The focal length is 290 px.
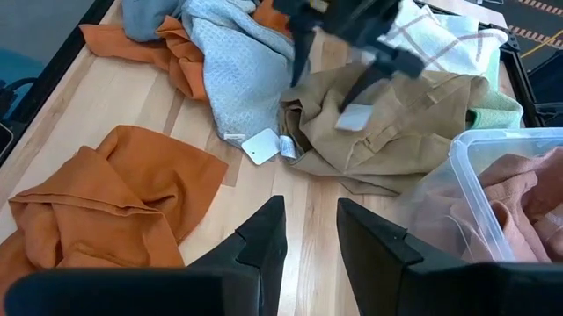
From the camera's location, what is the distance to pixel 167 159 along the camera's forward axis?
0.314 metres

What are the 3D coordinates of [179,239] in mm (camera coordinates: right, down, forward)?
(-105, 81, 288)

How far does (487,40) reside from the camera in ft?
1.361

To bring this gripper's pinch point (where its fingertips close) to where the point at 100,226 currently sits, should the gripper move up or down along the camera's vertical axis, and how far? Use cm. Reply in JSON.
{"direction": "down", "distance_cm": 4.1}

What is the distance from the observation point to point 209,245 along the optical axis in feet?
0.983

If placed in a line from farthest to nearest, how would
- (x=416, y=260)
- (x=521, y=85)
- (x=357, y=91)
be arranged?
(x=521, y=85), (x=357, y=91), (x=416, y=260)

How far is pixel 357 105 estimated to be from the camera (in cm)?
35.2

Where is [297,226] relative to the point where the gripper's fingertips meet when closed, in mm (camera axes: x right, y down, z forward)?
(5, 60, 224)

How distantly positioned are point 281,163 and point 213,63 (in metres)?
0.146

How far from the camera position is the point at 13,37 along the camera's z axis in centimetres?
34.2

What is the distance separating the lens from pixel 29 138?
0.299 m

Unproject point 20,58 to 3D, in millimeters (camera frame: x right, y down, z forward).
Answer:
(-309, -118, 332)

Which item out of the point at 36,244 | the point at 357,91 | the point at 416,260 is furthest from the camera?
the point at 357,91

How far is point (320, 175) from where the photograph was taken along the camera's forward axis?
367mm

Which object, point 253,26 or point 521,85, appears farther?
point 521,85

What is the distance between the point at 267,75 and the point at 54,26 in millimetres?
280

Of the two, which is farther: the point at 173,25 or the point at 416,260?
the point at 173,25

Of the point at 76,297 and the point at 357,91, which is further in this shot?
the point at 357,91

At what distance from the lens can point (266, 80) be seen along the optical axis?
0.388 meters

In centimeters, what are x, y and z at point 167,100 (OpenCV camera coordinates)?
(-14.8, -7.5, 36.1)

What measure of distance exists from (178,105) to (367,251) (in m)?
0.337

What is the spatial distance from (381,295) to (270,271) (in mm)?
28

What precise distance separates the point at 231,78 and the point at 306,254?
22.9cm

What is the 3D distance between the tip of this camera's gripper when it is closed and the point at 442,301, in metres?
0.064

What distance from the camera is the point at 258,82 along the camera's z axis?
1.243ft

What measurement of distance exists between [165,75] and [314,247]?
0.291 m

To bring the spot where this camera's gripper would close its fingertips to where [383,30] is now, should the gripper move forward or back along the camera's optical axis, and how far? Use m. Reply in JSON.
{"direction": "forward", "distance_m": 0.148}
